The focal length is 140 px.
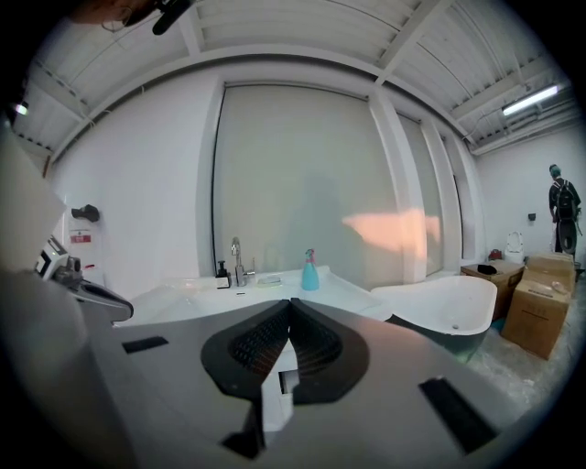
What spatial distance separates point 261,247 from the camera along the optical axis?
0.906 m

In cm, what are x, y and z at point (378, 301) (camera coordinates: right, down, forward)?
(28.3, 23.2, 38.8)

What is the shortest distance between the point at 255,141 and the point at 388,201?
50.32 inches

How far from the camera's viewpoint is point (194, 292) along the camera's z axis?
23.62 inches

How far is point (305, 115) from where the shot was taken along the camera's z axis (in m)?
1.051

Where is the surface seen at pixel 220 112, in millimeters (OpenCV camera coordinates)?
(-658, -1077, 918)

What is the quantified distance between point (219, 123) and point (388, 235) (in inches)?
70.23

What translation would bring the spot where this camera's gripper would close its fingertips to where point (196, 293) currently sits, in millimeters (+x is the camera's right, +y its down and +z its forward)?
(-494, 264, 485)

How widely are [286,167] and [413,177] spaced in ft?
3.882

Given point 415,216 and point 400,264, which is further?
point 400,264

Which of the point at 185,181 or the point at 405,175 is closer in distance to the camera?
the point at 185,181

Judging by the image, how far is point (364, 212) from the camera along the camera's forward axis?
3.495 feet

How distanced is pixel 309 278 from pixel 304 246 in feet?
1.142

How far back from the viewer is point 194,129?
72.8cm

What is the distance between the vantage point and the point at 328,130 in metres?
1.075

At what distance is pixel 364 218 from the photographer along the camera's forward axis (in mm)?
1061

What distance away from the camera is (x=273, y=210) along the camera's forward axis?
93.9 centimetres

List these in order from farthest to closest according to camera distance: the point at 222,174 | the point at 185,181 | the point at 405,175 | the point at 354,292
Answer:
the point at 405,175 > the point at 222,174 > the point at 185,181 > the point at 354,292

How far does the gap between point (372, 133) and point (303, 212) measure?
3.982ft

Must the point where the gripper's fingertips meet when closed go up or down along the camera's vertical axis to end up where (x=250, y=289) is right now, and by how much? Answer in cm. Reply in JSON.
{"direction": "down", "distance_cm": 23.3}

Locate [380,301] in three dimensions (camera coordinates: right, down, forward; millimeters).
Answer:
(287, 231, 385)

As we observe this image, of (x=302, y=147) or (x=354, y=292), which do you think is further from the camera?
(x=302, y=147)

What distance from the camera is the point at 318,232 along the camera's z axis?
3.219 feet

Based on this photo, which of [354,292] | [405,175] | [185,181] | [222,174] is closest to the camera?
[354,292]

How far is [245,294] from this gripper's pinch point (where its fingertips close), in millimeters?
628

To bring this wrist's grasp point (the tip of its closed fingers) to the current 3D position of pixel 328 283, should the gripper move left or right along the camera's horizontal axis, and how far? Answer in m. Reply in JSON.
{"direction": "right", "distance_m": 0.182}

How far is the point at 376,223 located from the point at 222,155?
1372 millimetres
